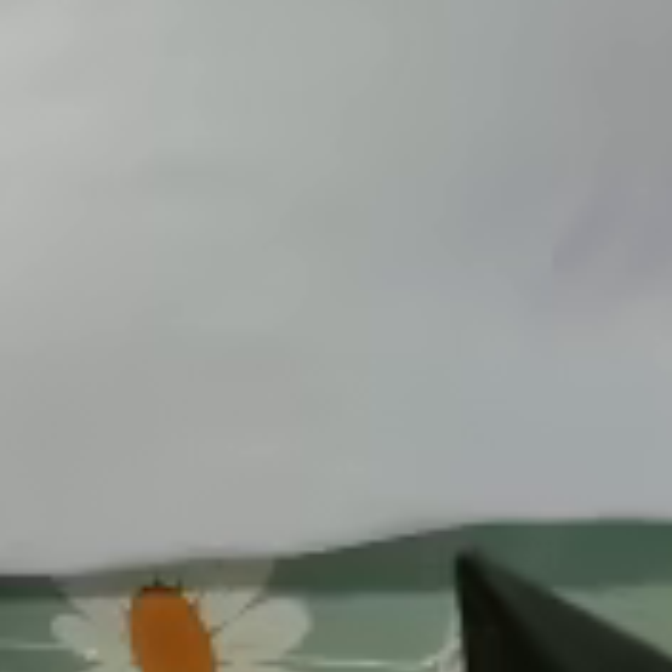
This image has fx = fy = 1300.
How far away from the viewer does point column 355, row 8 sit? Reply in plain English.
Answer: Approximately 29.3 centimetres.
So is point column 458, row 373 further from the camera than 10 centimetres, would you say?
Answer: yes
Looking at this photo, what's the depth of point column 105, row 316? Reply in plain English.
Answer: Maybe 37.0 centimetres.
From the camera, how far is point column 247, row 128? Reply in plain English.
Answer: Looks like 32.0 centimetres.
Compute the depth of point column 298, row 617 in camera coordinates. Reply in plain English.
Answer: Looks like 33.8 centimetres.
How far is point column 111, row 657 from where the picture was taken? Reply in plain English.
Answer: 39.8 centimetres from the camera.
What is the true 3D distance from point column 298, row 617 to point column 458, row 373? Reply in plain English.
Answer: Approximately 8.8 centimetres.
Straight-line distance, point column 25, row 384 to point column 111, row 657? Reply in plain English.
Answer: Estimated: 8.9 centimetres.
